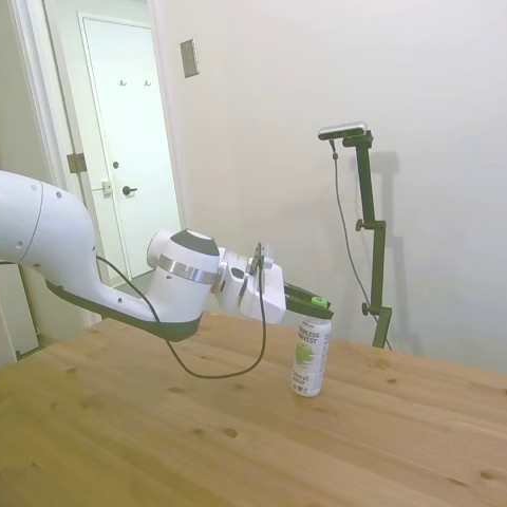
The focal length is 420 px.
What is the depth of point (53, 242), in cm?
50.4
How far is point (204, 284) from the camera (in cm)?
66.1
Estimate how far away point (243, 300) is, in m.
0.693
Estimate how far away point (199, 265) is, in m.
0.647
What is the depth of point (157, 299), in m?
0.656
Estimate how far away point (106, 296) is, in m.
0.586
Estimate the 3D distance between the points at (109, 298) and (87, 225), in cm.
11.7
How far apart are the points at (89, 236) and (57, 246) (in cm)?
4.3
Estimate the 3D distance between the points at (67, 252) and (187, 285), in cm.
19.9
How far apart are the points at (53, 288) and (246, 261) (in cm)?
34.0
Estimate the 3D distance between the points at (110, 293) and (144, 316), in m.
0.067
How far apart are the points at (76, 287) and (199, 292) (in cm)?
19.2
